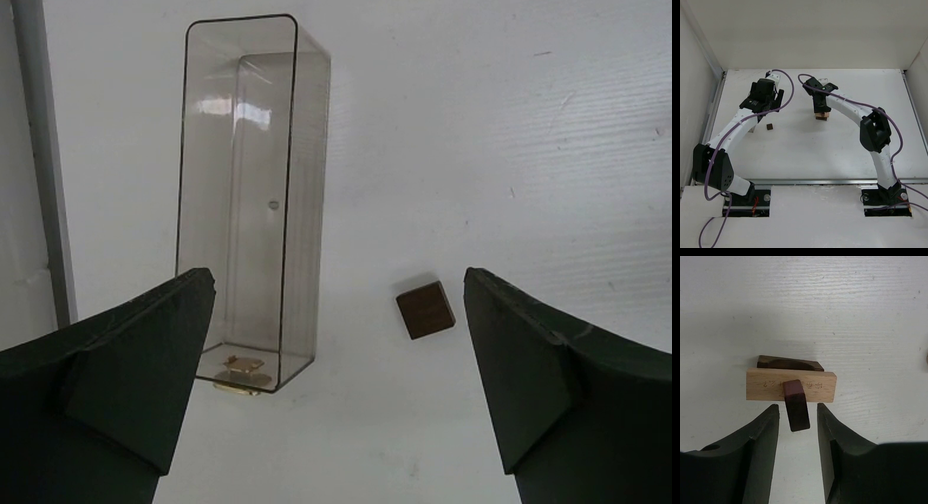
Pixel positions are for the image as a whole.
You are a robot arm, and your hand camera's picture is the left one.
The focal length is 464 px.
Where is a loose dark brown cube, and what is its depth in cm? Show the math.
Position in the image: (426, 308)
Edge pixels: (417, 288), (434, 333)
Span in the image = sqrt((434 - 417)**2 + (333 - 288)**2) = 48 px
Real span ~ 3.1 cm
Distance from the camera = focal length * real span / span in the image = 464 * 3.1 / 48 = 30.0 cm
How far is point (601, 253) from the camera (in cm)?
27.7
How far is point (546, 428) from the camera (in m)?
0.086
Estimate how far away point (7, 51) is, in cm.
46.3
